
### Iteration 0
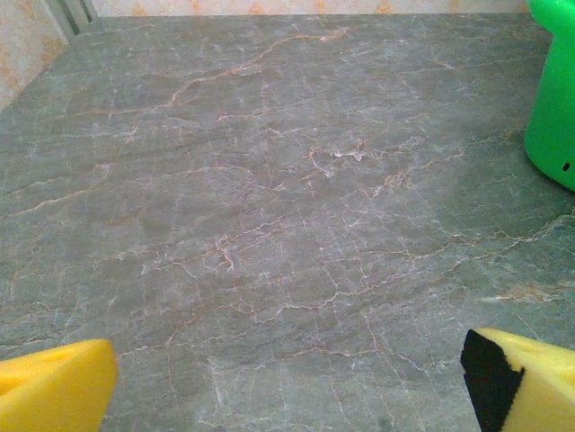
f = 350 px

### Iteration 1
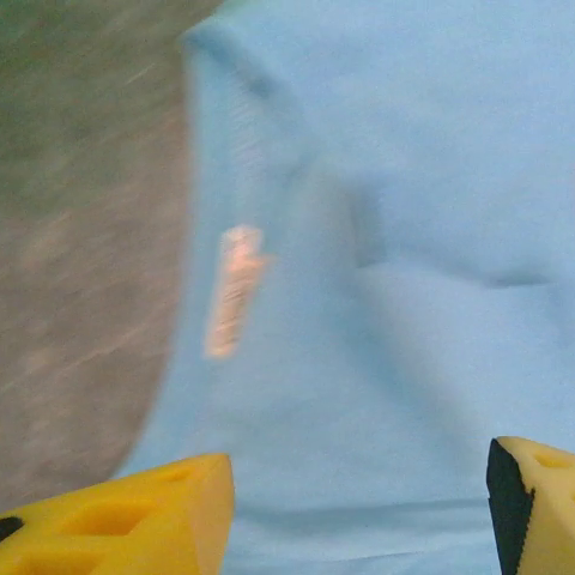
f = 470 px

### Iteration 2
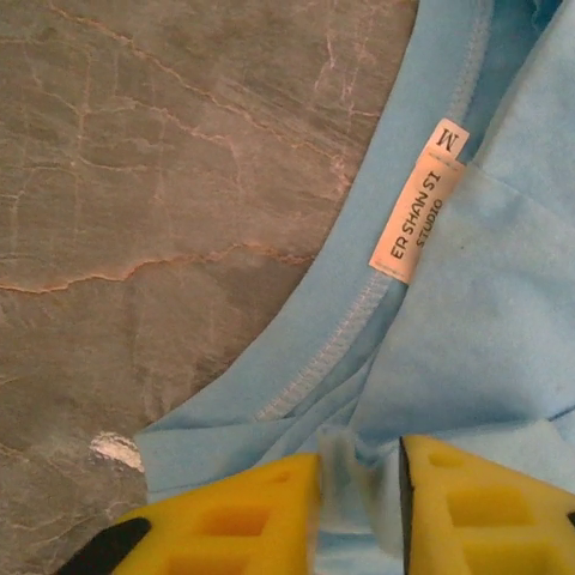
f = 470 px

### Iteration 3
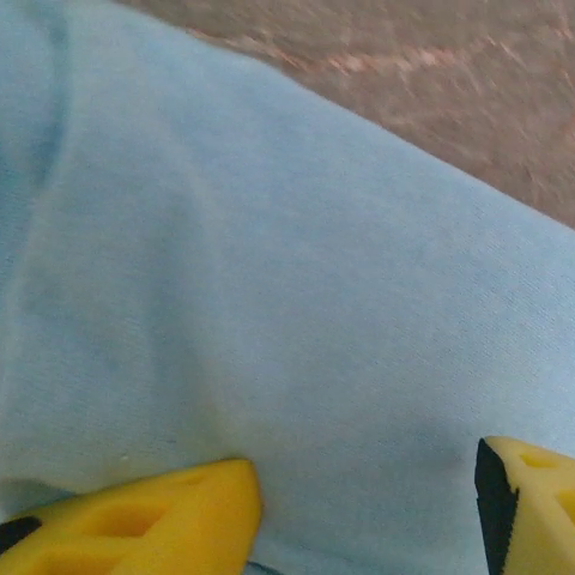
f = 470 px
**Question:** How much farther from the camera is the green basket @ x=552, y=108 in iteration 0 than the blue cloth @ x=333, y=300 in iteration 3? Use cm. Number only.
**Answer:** 9.0

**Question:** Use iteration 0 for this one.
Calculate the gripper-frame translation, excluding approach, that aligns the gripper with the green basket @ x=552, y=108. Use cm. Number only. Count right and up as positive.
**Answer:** 13.9, 4.3

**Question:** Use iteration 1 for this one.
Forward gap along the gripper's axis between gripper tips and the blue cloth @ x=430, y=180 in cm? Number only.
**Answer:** 11.7

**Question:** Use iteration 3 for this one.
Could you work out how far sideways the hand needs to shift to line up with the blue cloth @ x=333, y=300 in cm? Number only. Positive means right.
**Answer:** -0.5

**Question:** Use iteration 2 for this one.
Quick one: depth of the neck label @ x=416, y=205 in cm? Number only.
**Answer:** 14.3

